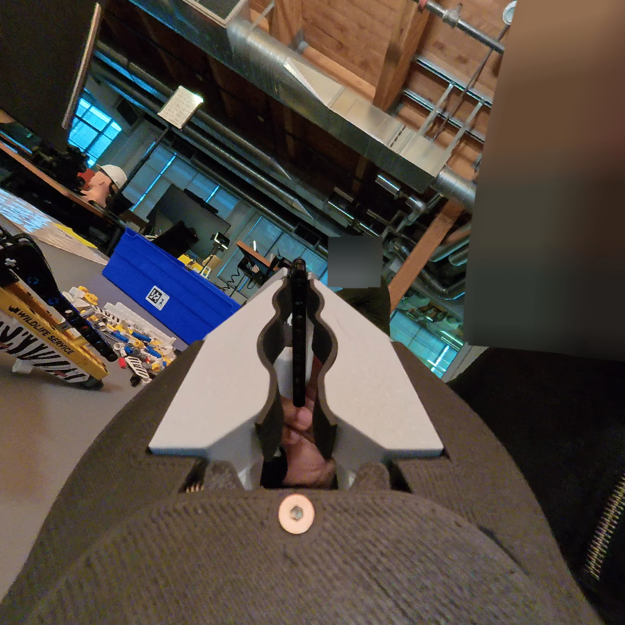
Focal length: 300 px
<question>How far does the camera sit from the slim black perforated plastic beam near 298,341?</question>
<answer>145 mm.</answer>
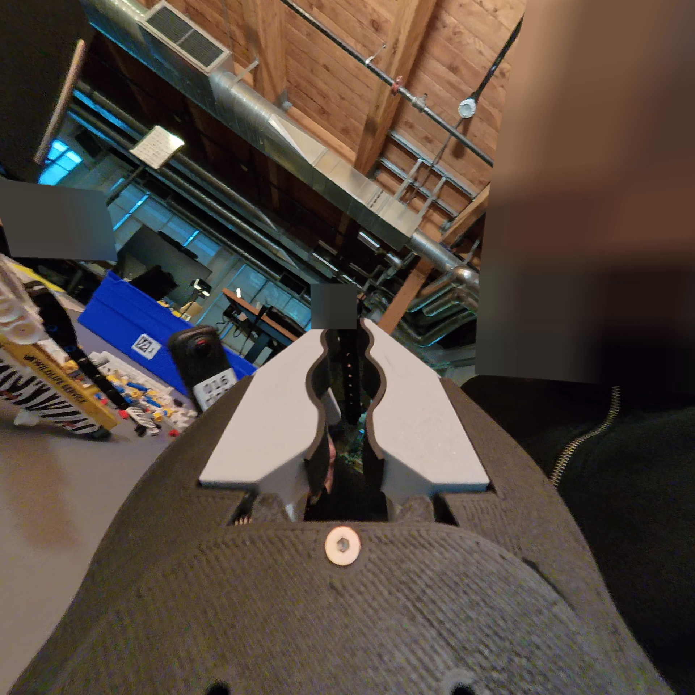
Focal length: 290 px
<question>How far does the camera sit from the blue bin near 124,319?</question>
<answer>512 mm.</answer>
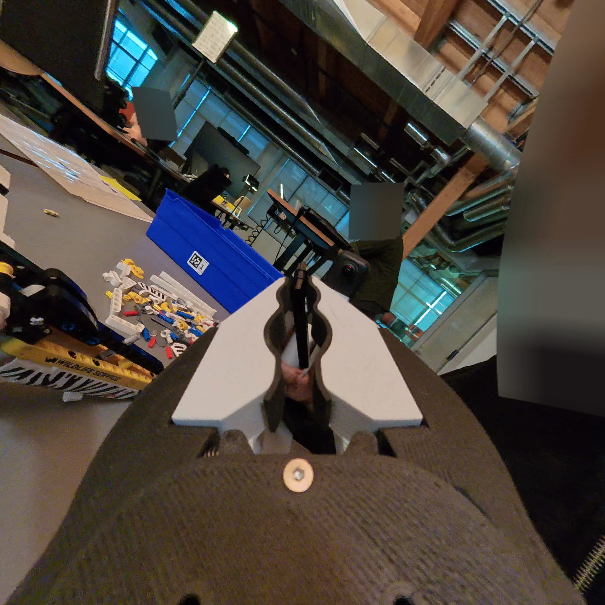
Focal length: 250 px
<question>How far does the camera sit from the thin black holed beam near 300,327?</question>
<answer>151 mm.</answer>
